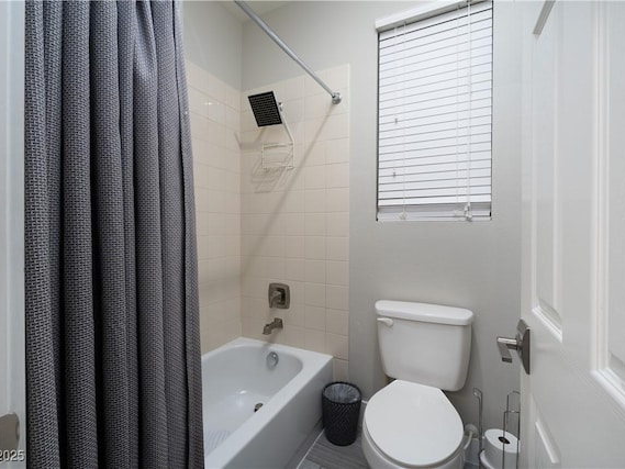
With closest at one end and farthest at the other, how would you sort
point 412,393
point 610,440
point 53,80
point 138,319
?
point 610,440
point 53,80
point 138,319
point 412,393

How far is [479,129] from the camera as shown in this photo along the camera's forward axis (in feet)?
4.47

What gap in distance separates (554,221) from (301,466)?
1524 millimetres

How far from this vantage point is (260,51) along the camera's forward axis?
6.23 ft

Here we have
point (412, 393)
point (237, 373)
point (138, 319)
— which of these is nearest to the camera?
point (138, 319)

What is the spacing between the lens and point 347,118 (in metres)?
1.63

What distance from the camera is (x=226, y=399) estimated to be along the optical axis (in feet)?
5.67

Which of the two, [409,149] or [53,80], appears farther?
[409,149]

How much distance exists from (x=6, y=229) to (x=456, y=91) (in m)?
1.69

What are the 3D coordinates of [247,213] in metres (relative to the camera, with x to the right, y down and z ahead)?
(-0.45, -0.15, 1.95)

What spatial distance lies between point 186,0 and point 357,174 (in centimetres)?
136

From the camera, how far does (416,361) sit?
1.33 meters

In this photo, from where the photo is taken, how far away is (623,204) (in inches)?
11.1

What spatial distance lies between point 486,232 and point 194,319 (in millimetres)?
1323

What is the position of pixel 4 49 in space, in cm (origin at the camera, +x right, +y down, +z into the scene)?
(-40, -24, 37)

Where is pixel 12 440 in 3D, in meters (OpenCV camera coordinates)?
(-0.40, 0.27, 0.37)

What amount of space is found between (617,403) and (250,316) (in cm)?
188

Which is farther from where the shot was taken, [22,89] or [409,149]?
[409,149]

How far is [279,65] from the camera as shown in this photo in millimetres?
1838

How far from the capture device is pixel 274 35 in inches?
49.7

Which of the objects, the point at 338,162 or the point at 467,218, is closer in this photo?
the point at 467,218

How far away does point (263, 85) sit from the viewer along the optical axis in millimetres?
1903

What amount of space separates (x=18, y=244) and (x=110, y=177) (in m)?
0.22
